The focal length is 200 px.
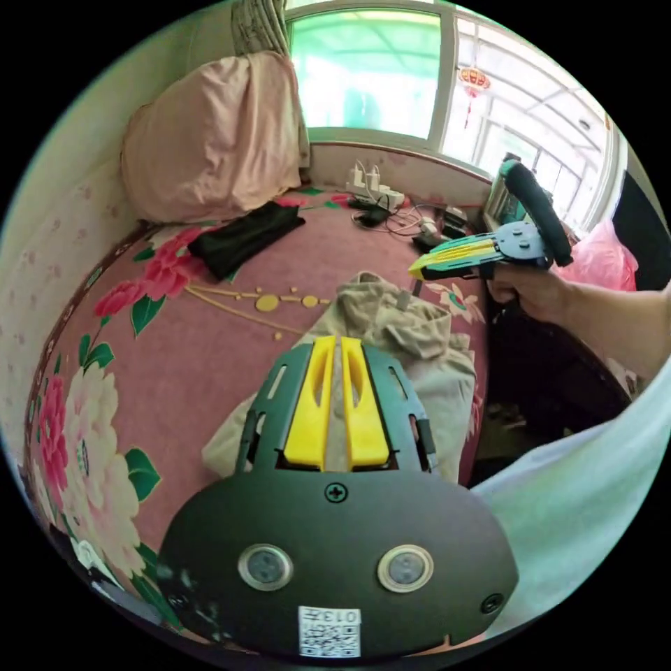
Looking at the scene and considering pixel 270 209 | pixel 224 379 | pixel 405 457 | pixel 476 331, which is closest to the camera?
pixel 405 457

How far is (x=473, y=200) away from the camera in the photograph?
69.6cm

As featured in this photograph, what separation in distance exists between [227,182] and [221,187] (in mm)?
31

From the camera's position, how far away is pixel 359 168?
65.4cm

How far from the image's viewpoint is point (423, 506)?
4.1cm

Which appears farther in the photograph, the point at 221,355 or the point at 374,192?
the point at 374,192

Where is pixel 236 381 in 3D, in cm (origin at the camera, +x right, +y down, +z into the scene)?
(-18.8, 7.3, 32.6)

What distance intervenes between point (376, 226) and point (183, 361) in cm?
70.8

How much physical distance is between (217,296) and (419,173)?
3.415ft

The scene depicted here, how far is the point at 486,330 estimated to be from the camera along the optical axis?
43.1 centimetres

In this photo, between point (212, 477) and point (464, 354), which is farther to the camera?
point (464, 354)

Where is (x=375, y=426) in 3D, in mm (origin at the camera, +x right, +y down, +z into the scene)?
(14, 33, 72)

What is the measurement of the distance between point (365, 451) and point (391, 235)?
690mm

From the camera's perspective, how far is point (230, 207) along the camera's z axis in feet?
2.101

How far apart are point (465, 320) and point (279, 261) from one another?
517 millimetres

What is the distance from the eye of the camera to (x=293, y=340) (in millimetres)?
374

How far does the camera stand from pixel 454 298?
1.538 feet

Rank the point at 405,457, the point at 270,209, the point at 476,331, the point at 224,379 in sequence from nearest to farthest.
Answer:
the point at 405,457, the point at 224,379, the point at 476,331, the point at 270,209

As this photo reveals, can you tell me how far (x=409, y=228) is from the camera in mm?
642

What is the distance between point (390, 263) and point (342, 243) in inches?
6.31

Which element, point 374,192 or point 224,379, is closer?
point 224,379

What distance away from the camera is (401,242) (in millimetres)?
579

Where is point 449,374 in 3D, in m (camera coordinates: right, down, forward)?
(0.172, 0.053, 0.282)
